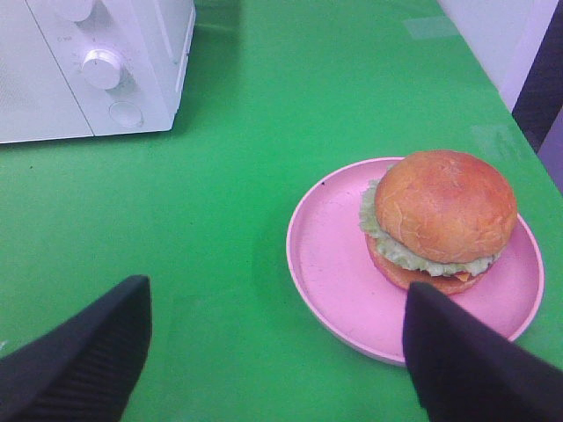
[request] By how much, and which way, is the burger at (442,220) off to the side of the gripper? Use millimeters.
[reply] 116 mm right, roughly.
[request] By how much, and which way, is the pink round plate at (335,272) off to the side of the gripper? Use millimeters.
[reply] 52 mm right, roughly.
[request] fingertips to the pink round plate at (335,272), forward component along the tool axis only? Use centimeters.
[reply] 24 cm forward.
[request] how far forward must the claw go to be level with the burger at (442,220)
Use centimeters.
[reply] 18 cm from the fingertips.
